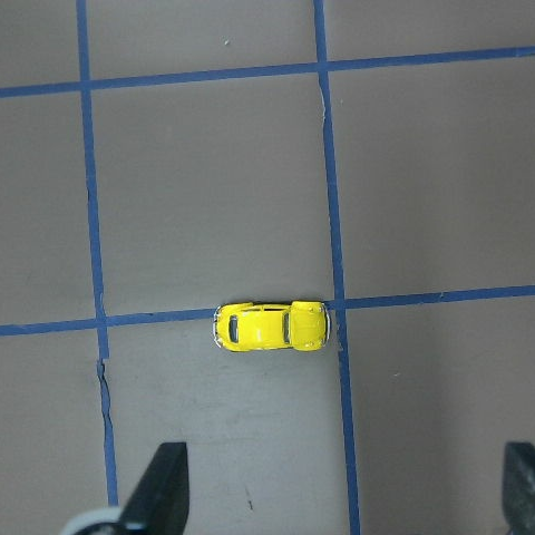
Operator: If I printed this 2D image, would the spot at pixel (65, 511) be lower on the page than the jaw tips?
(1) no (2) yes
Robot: 2
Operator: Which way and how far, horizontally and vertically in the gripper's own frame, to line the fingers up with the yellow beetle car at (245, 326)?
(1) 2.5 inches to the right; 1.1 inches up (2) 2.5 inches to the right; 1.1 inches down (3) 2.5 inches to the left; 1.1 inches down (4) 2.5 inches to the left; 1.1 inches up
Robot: 3
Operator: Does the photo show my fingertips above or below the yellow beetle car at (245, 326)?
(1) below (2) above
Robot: 1
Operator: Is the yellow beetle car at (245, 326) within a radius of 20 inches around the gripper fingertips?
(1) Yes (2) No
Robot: 1
